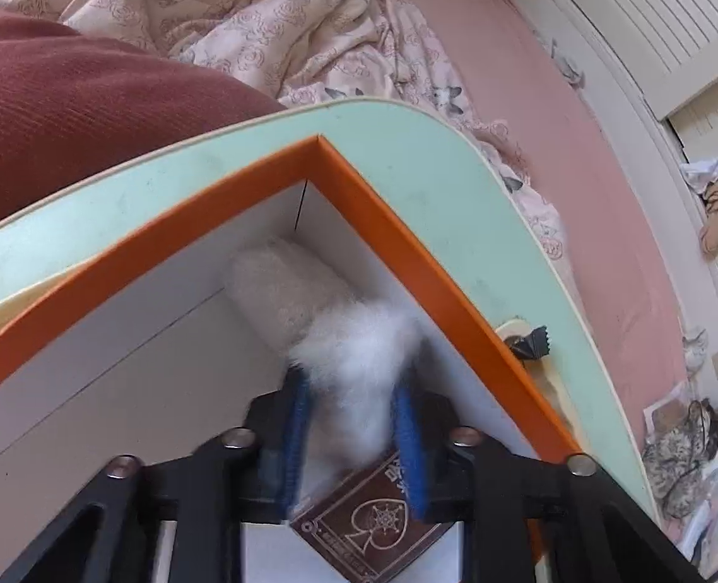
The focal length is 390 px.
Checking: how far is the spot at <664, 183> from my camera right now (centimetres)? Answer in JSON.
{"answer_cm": 47.5}

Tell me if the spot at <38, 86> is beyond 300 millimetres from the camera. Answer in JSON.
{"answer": false}

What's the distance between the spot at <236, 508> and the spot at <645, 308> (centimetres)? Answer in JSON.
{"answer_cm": 59.1}

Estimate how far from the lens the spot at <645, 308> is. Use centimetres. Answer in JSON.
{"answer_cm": 45.6}

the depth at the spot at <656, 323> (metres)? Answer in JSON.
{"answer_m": 0.459}

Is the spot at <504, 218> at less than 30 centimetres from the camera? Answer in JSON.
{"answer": true}

